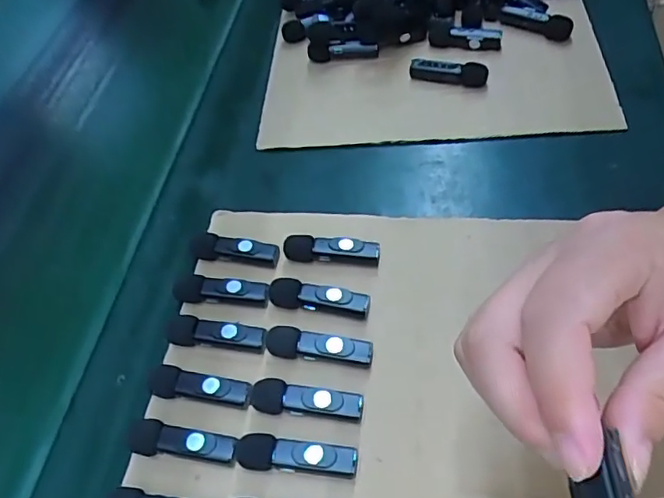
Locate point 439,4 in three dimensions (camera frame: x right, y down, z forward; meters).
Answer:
(0.098, -0.224, 0.504)

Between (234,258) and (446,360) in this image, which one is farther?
(234,258)

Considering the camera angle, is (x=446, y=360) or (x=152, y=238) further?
(x=152, y=238)

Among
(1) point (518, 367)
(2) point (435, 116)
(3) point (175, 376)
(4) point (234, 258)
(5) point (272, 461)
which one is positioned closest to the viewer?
(1) point (518, 367)

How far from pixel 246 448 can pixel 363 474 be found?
2.61 inches

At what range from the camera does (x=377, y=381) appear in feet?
1.08

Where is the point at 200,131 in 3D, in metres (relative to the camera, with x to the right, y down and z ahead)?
(-0.117, -0.104, 0.489)

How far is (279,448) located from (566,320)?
0.640ft

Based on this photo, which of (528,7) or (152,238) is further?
(528,7)

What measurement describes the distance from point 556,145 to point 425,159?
100 millimetres

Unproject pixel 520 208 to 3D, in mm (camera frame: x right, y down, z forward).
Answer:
(140, -30, 410)

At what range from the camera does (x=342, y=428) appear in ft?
1.04

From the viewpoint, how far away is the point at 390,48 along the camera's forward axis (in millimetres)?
510

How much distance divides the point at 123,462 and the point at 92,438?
0.04 metres

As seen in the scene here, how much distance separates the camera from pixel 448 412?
0.32 metres

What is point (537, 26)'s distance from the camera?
48.9 centimetres

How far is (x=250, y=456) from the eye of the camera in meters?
0.30

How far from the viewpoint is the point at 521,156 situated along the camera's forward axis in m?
0.42

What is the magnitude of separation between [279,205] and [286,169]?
0.128ft

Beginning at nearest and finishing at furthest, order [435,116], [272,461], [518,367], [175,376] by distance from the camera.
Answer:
[518,367], [272,461], [175,376], [435,116]

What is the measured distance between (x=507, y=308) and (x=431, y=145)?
27.6 cm

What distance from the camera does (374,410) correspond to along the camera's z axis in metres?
0.32

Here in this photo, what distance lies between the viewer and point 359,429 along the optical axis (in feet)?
1.03
